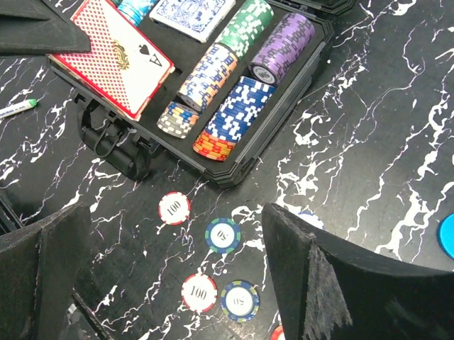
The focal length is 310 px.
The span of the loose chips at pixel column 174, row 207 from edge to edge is 39 mm.
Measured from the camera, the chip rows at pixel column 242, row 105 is 309 mm away.
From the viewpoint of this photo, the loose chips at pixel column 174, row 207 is 368 mm away.
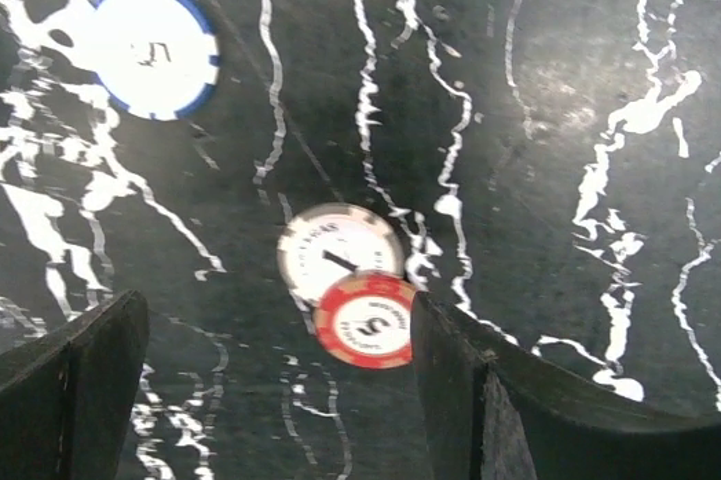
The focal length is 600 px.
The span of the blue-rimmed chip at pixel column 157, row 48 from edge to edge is 40 mm.
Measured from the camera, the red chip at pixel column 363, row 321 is 199 mm away.
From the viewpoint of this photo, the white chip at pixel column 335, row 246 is 191 mm away.
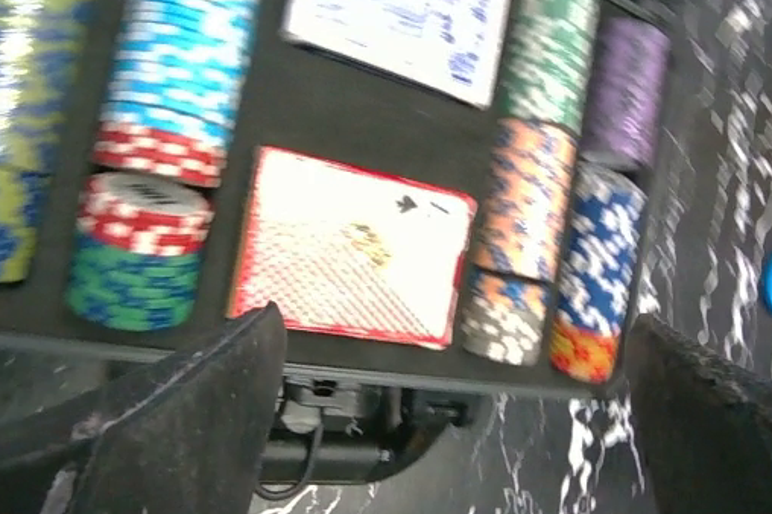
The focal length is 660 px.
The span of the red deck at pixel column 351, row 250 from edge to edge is 65 mm.
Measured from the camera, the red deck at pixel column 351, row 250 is 257 mm away.
